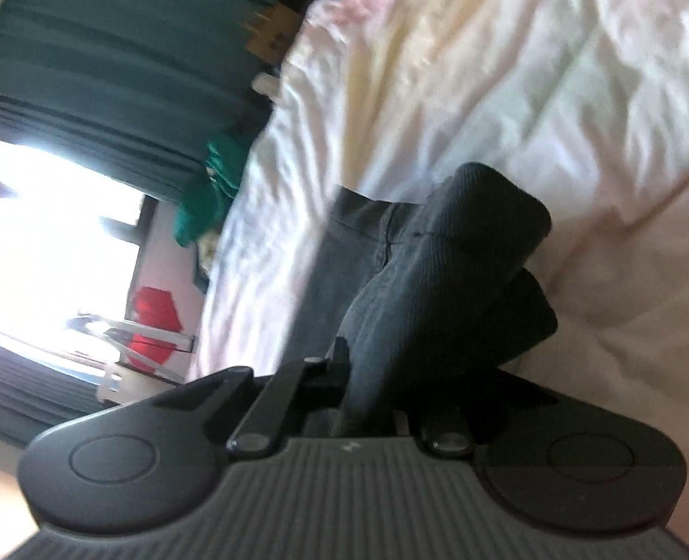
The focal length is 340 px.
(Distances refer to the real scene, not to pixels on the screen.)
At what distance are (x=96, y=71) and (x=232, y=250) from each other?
1.421 meters

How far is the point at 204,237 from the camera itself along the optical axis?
1430 mm

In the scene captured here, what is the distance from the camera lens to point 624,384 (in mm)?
99

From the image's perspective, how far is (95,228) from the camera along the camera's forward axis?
1528 millimetres

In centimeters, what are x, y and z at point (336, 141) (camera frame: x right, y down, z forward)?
(-1.0, -16.2, 37.9)

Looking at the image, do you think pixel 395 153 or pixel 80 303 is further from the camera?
pixel 80 303

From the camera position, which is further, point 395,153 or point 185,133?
point 185,133

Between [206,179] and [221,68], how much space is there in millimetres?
558

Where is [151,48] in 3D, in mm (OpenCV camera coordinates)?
(-931, -1083, 1157)

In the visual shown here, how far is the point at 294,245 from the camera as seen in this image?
0.403m

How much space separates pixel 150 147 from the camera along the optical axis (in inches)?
52.33

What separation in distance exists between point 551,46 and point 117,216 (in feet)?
6.539

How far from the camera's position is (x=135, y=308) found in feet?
4.162

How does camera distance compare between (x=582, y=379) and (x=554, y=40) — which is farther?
(x=554, y=40)

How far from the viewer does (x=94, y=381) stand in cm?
153.8

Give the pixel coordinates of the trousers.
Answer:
(439, 276)

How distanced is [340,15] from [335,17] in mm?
23

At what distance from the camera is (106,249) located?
158.9cm
